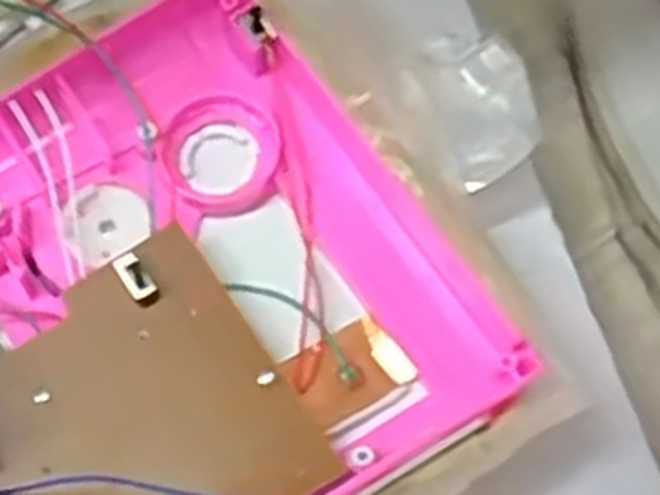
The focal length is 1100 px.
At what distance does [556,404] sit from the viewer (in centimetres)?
27.0

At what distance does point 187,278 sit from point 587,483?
11.8 cm

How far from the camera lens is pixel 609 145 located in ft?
1.33

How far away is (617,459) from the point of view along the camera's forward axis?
0.991ft

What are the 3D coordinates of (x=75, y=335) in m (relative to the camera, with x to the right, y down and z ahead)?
(-0.062, 0.021, 0.262)

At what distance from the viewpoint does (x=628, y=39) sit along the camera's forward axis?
0.40 meters

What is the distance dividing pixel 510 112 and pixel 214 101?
77mm

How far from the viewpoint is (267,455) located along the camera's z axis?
0.833 ft

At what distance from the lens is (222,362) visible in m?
0.26

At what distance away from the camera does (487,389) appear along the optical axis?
26.9 centimetres

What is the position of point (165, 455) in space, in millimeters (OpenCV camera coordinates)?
(-38, 49, 254)

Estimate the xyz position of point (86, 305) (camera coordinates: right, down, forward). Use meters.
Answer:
(-0.060, 0.014, 0.265)

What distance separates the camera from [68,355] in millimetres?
261

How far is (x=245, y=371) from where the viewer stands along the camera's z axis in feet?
0.86
